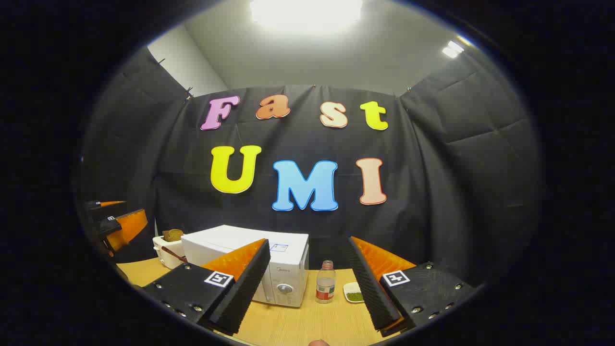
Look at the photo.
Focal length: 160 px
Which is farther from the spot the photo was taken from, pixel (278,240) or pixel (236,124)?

pixel (236,124)

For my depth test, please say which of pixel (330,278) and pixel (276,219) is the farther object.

pixel (276,219)

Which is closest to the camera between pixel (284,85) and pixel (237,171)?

pixel (237,171)

